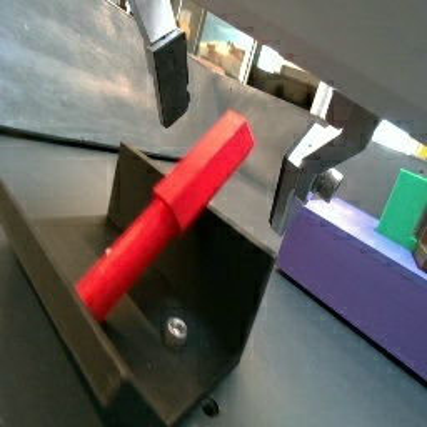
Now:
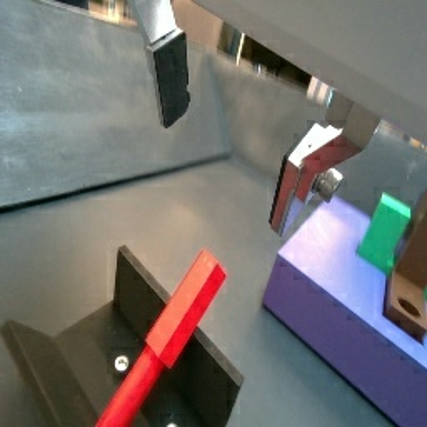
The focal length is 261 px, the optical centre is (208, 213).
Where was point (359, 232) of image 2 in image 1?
[373, 223]
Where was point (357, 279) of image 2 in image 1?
[383, 242]
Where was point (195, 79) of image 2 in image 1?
[201, 90]
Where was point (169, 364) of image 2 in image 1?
[182, 221]
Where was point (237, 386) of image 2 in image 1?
[268, 256]
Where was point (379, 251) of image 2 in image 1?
[401, 225]
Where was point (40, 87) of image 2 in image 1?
[48, 34]
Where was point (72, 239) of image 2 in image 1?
[64, 170]
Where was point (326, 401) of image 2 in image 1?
[360, 361]
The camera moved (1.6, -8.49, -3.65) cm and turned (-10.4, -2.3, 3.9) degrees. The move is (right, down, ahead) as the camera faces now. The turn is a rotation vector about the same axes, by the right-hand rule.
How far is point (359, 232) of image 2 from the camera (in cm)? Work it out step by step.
Match in image 1: (373, 223)
Lens distortion: small
Corrected for the turn = (373, 223) rotated by (10.4, 2.3, -3.9) degrees = (389, 163)
Disparity in y = 163 - 232 = -69 px
Pixels from centre = 163 - 213 = -50 px
Depth = (focal length · move down - pixels from centre · move ahead) / disparity = (261 · (-8.49) - (-50) · (-3.65)) / (-69) = (-2215.89 - 182.5) / (-69) = -2398.39 / (-69) = 34.8 cm
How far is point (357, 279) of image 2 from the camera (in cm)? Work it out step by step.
Match in image 1: (383, 242)
Lens distortion: small, but non-square pixels can throw off triangulation
Depth by eye ≈ 26.7 cm
